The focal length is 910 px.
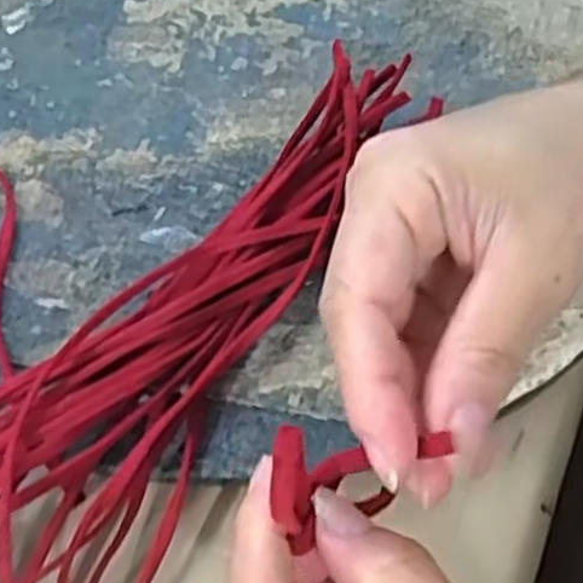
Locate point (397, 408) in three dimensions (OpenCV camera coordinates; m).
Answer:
(0.024, 0.026, 0.212)

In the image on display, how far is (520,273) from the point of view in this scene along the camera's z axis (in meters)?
0.220

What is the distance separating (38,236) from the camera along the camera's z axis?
374 millimetres

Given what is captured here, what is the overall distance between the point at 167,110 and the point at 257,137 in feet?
0.139

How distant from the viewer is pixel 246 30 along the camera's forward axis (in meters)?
0.413

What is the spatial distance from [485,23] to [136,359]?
220 millimetres

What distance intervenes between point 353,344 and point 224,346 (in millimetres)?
134

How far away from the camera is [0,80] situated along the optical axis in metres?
0.406

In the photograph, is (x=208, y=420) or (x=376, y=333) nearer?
(x=376, y=333)

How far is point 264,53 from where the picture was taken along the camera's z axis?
0.407 meters

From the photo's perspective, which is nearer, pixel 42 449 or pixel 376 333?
pixel 376 333

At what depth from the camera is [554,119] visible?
0.228 m

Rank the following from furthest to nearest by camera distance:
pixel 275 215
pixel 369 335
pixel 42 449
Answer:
pixel 275 215, pixel 42 449, pixel 369 335

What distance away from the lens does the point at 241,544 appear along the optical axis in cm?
22.1

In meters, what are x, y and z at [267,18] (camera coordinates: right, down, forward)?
(-0.012, -0.128, 0.416)

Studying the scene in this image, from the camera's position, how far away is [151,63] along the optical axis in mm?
407

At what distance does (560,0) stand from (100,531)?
300 mm

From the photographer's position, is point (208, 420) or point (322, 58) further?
point (322, 58)

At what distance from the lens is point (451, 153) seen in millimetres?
221

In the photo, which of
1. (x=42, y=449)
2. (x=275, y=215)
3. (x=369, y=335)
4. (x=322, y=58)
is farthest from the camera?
(x=322, y=58)

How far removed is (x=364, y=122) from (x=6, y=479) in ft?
0.597

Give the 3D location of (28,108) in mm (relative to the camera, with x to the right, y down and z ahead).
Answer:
(-115, -81, 401)

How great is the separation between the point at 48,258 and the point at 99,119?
6.8 centimetres
